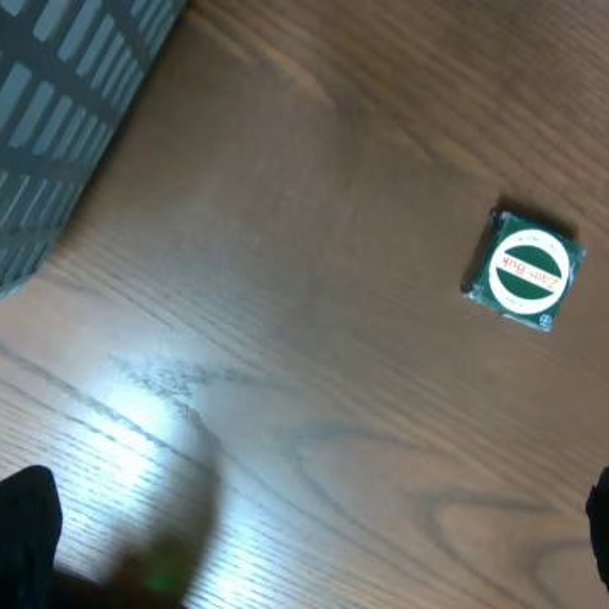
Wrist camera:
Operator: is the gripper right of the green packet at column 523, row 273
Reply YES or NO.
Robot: NO
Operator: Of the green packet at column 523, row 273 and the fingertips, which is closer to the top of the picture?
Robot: The green packet at column 523, row 273.
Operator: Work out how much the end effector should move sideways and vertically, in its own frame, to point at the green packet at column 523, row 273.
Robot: Right 13.4 cm and down 6.8 cm.
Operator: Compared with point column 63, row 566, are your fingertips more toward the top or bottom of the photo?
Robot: Top.
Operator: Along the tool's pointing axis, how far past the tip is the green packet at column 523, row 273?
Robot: Roughly 26.4 cm.
